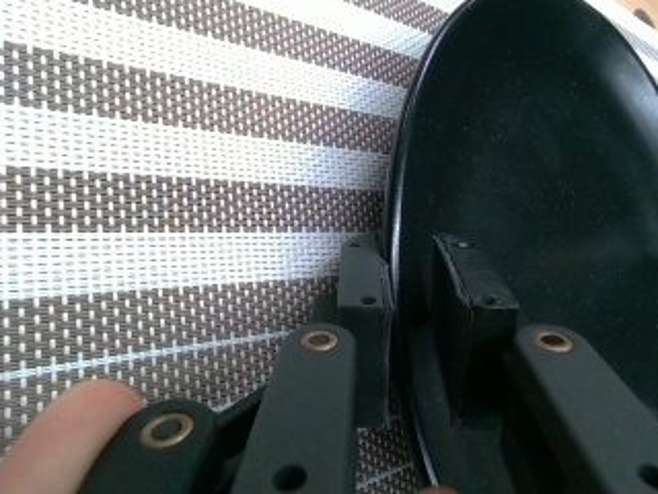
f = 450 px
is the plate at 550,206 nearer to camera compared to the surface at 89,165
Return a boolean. False
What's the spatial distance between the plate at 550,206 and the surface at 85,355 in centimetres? 15.2
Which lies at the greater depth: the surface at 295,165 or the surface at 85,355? surface at 295,165
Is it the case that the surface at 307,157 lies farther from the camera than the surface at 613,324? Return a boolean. False
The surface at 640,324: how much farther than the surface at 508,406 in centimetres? 11.1
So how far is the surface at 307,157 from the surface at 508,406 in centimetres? 7.4
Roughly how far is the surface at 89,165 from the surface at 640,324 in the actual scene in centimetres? 20.9
